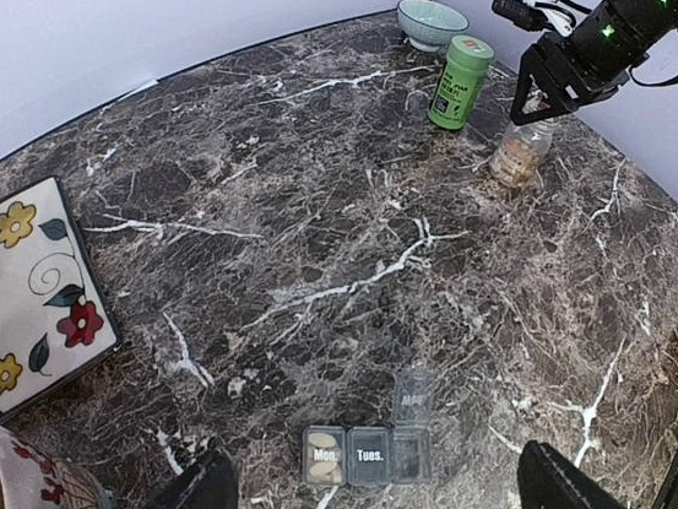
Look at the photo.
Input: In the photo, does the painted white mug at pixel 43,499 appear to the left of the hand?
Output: Yes.
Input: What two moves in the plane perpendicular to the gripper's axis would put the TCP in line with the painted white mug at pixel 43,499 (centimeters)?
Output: 15.0 left, then 6.8 down
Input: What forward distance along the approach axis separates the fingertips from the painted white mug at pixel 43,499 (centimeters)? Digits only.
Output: 0.6
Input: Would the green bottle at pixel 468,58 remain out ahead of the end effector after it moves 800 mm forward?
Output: No.
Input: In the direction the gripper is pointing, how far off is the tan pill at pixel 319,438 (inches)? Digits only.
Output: 4.6
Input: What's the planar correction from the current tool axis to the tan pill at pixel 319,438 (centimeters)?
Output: 3.5 left, then 12.5 down
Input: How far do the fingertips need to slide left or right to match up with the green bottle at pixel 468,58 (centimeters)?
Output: 10.1 right
